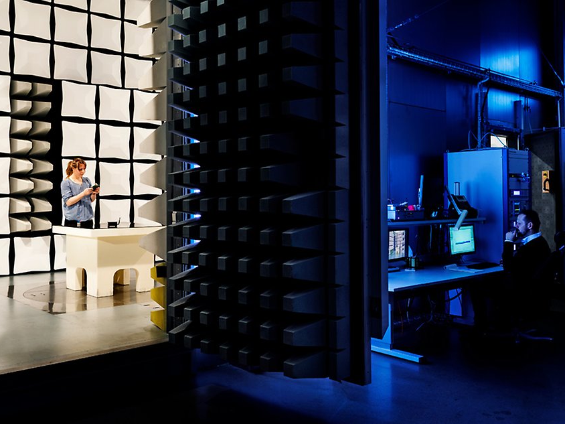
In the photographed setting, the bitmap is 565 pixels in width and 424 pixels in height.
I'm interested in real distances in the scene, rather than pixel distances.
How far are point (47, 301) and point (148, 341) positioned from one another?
228cm

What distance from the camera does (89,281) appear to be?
581cm

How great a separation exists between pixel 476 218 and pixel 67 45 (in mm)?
6115

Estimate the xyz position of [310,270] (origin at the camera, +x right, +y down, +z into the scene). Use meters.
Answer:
(0.13, 0.27, 2.34)

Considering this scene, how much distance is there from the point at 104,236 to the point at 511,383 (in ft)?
14.0

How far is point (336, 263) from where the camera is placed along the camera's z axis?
7.61 ft

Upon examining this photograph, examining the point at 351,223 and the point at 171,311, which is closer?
the point at 351,223

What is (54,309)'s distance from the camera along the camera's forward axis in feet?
16.5

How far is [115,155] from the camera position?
7930 millimetres

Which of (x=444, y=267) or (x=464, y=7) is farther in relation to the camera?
(x=464, y=7)

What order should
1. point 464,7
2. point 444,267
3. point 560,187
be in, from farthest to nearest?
point 560,187
point 464,7
point 444,267

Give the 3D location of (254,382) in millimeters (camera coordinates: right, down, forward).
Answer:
(-212, 1266, 3822)

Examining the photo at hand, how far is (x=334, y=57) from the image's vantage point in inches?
90.4

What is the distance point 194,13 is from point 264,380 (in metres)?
2.61

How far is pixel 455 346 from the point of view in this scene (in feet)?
16.2

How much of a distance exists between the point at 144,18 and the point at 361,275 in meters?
2.32

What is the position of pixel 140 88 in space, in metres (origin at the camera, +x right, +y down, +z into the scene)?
(-0.94, -0.82, 3.37)

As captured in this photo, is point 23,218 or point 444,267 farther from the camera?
point 23,218

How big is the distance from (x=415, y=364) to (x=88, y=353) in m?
2.66

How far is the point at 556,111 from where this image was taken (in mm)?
8616

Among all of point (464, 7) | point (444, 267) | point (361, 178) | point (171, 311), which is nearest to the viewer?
point (361, 178)

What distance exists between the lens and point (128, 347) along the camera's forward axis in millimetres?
3505

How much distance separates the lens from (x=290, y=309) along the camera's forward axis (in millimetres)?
2290
